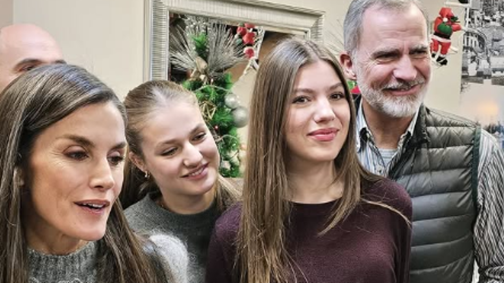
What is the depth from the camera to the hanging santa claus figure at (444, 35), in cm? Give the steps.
Edges: (451, 9), (439, 65)
Physical span parallel to the image plane ≈ 26.3 cm
Span in pixels = √((451 − 439)² + (65 − 9)²) = 57 px
Focal length ≈ 570 px
Distance = focal length × physical span ÷ span in pixels = 570 × 26.3 ÷ 57 = 263.0 cm
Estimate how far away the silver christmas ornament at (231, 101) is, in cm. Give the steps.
Edges: (231, 92), (231, 109)
Physical span parallel to the image plane ≈ 6.5 cm
Span in pixels = 109 − 92 = 17 px
Distance = focal length × physical span ÷ span in pixels = 570 × 6.5 ÷ 17 = 217.9 cm
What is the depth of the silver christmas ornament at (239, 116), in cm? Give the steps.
Edges: (239, 105), (239, 127)
Physical span parallel to the image plane ≈ 8.7 cm
Span in pixels = 127 − 105 = 22 px
Distance = focal length × physical span ÷ span in pixels = 570 × 8.7 ÷ 22 = 225.4 cm
